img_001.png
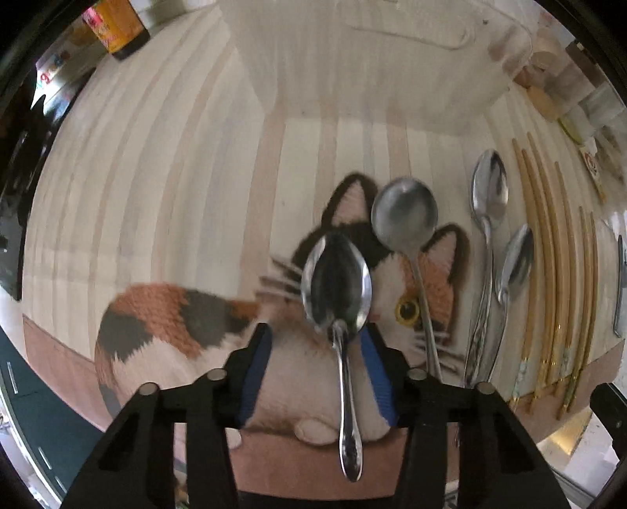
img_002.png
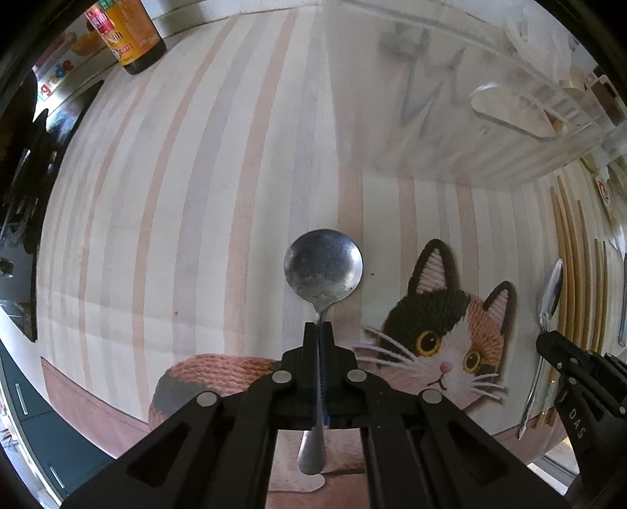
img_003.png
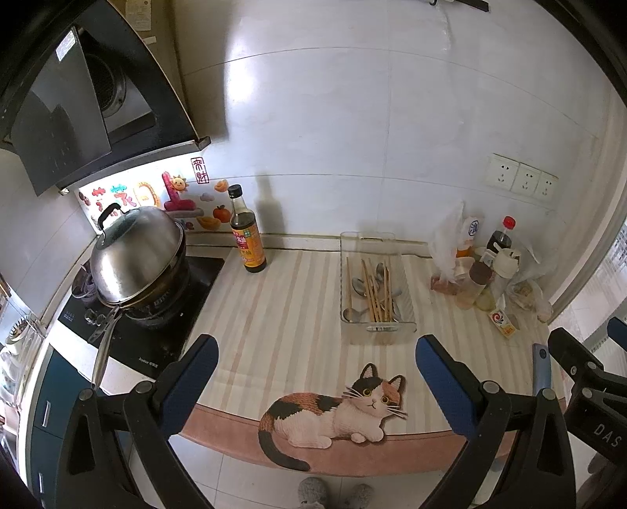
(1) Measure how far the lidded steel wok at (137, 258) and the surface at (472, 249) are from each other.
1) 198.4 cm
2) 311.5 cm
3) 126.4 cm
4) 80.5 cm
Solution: 4)
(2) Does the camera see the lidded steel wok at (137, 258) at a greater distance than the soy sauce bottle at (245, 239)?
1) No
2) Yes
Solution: 1)
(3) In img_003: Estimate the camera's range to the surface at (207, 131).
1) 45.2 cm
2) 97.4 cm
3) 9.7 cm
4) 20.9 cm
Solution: 1)
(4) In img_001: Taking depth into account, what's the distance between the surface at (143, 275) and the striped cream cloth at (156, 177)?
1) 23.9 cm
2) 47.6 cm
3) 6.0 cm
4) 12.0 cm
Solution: 3)
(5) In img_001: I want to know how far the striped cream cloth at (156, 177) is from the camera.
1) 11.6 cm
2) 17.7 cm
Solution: 1)
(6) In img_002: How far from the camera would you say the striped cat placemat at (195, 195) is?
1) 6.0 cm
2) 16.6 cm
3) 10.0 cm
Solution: 2)
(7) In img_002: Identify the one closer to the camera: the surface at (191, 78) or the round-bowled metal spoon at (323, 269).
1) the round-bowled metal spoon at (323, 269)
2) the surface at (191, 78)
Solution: 1)
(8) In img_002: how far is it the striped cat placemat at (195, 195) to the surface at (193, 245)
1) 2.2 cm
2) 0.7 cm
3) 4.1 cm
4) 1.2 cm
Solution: 3)
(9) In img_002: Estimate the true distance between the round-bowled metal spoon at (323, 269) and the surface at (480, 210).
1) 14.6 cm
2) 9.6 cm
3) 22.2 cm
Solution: 1)
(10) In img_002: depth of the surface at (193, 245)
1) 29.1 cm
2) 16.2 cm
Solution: 2)
